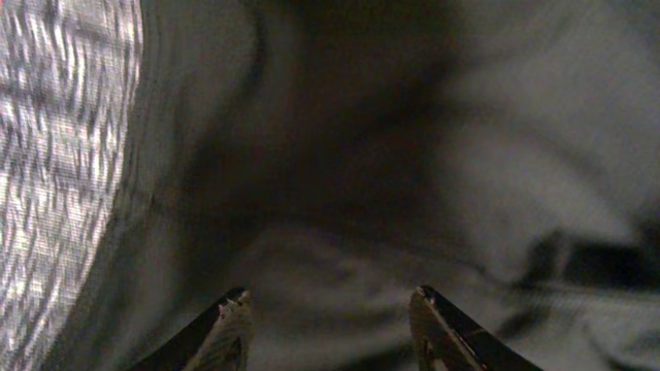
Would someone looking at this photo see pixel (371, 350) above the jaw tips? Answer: no
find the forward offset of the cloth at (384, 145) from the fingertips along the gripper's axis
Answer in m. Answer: 0.052
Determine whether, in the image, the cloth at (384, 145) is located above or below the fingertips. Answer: above
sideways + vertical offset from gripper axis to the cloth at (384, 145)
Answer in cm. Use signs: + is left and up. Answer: -2.0, 2.9
